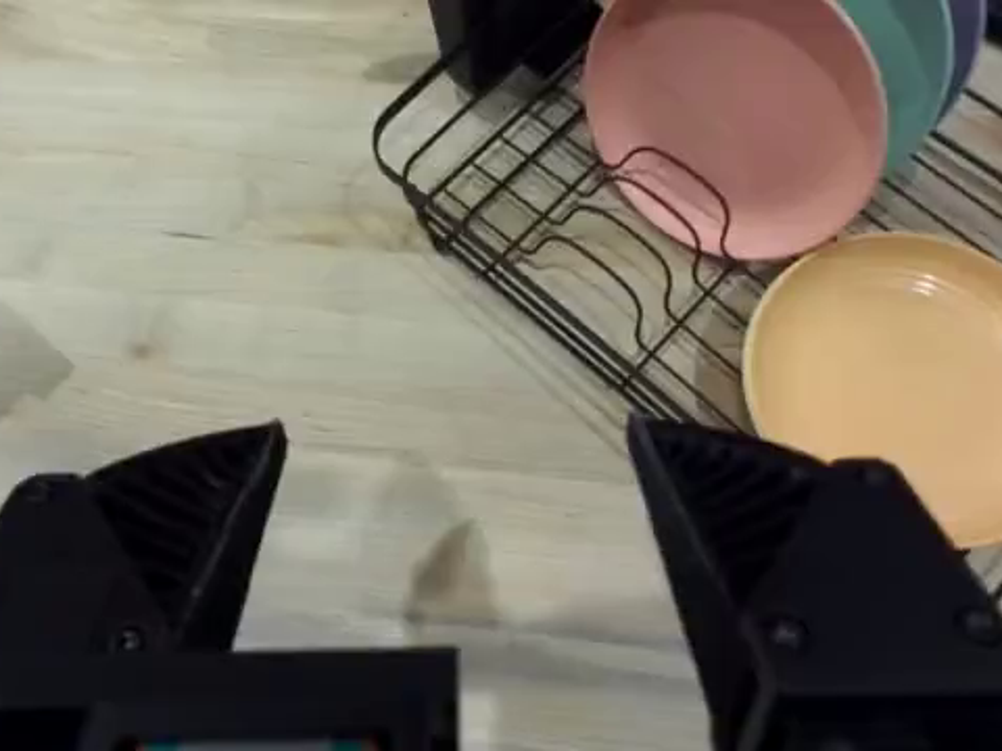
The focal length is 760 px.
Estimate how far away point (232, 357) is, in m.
0.486
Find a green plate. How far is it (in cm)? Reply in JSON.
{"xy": [898, 34], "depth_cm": 36.8}
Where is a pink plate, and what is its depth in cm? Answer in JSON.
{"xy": [731, 82], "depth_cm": 41.5}
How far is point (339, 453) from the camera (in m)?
0.463
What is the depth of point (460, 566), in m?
0.439
